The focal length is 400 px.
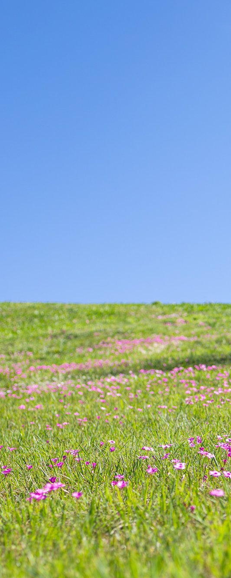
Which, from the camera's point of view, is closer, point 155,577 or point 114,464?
point 155,577

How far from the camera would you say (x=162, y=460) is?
364cm

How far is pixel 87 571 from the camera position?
193 centimetres

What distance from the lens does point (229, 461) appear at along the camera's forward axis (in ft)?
11.8

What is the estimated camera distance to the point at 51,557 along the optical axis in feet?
7.26

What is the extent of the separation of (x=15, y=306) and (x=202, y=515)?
2793 centimetres

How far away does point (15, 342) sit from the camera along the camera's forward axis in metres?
19.1

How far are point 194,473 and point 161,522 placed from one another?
837 mm

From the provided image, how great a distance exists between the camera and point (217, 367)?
32.9 feet

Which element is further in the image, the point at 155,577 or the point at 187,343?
the point at 187,343

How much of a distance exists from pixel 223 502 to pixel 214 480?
0.46m

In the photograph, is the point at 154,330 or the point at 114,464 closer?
the point at 114,464

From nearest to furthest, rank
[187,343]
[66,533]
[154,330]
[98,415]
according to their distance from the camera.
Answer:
[66,533] → [98,415] → [187,343] → [154,330]

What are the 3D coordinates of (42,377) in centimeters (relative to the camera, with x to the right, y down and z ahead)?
(-206, 252, 1116)

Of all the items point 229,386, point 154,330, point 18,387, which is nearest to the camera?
point 229,386

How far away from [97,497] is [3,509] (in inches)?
28.7

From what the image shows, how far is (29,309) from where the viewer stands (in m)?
28.1

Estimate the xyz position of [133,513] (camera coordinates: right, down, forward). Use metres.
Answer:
(0.12, 1.54, 2.70)

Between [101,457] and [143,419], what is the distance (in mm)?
2060

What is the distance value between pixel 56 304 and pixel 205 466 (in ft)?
88.0

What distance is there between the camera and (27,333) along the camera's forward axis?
70.5 feet

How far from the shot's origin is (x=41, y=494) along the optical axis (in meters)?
3.02

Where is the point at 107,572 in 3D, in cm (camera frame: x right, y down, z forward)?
(-4, 138, 193)
